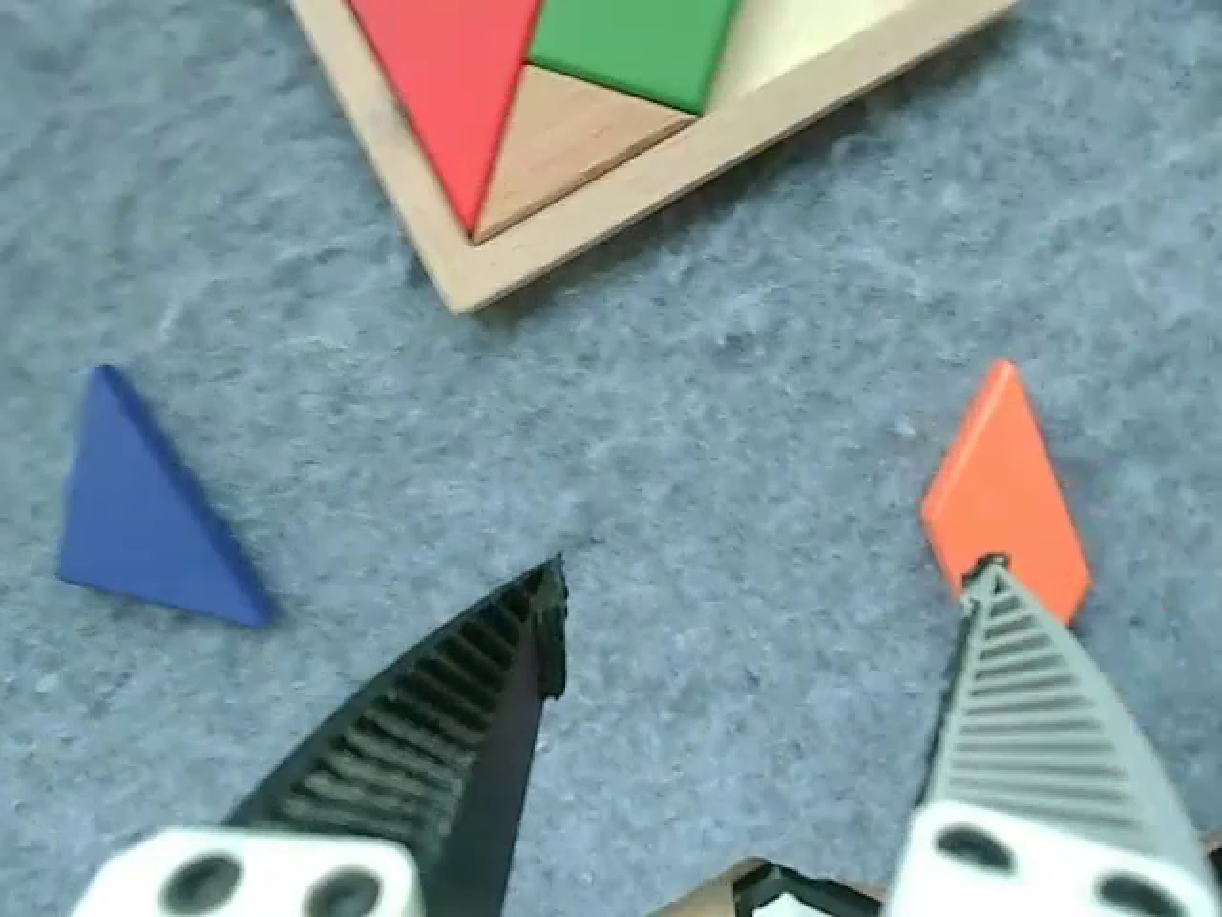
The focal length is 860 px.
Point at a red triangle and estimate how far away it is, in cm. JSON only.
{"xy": [461, 65], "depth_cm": 16.4}
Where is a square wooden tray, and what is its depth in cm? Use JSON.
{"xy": [764, 125], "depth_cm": 16.3}
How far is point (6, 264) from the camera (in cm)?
18.6
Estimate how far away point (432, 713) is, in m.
0.096
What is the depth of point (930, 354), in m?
0.174
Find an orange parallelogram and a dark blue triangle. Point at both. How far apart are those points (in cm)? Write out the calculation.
Orange parallelogram: at (1003, 497), depth: about 17.0 cm
Dark blue triangle: at (144, 518), depth: about 18.2 cm
Gap across the image: about 17.5 cm
Depth gap = 18.2 - 17.0 = 1.2 cm
Total distance = sqrt(gap across the image^2 + depth gap^2) = sqrt(17.5^2 + 1.2^2) = 17.5 cm
